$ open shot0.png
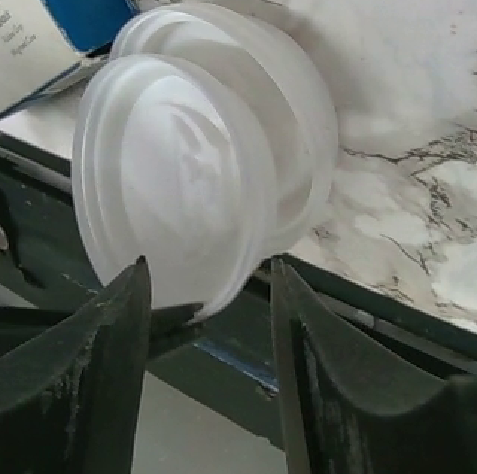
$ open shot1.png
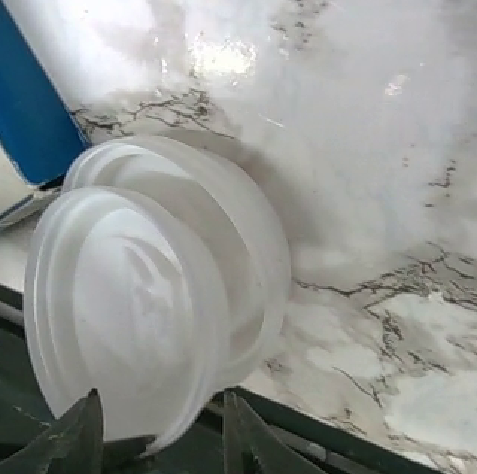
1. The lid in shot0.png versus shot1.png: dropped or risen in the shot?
risen
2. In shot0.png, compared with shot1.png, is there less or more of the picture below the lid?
more
